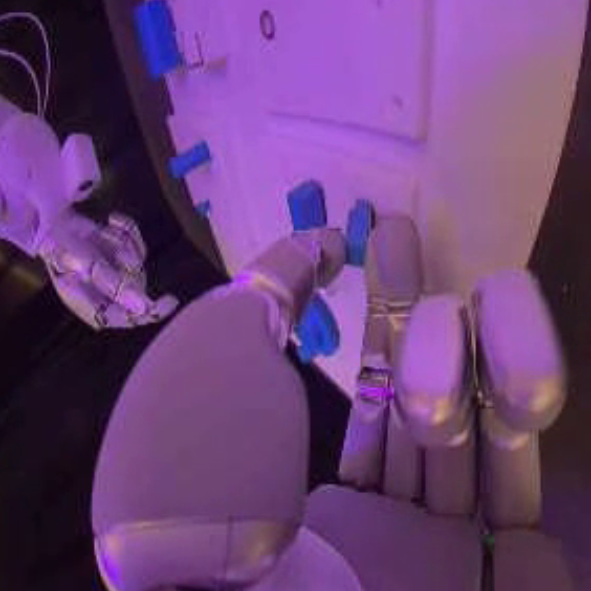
Estimate how far from the lens the spot at pixel column 443, row 40 is. I need it in inches. Number only.
3.1
what is distance of the spot at pixel column 204, row 126 to the camera
I need it in inches. Number only.
10.0
Along the viewing direction, how far away is the spot at pixel column 476, row 36? I need it in inches. Number only.
2.7
Along the viewing direction, how far away is the spot at pixel column 382, row 212? I need it in inches. Number only.
5.3
the spot at pixel column 311, row 216 further than 13 inches from cam
True or false?
false
